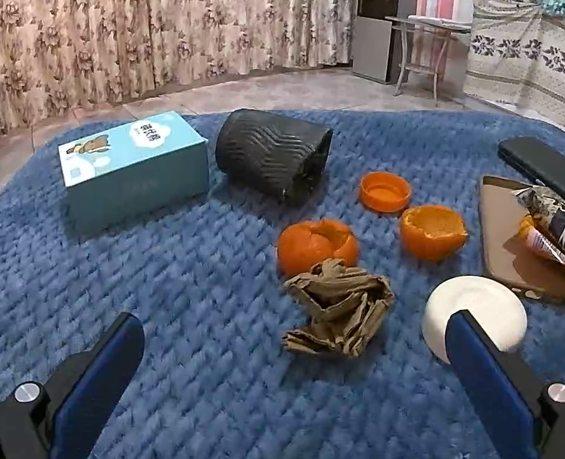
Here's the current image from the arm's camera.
Q: The point at (256, 425): less than 80 millimetres from camera?
[A] No [B] Yes
A: A
Q: Along the viewing direction, how far away is the point at (228, 140)?
[A] 584 millimetres [B] 266 millimetres
A: B
Q: Length of the straight line joining the point at (107, 6) and the point at (256, 425)?
[A] 6699 millimetres [B] 2224 millimetres [C] 3860 millimetres [D] 11626 millimetres
A: B
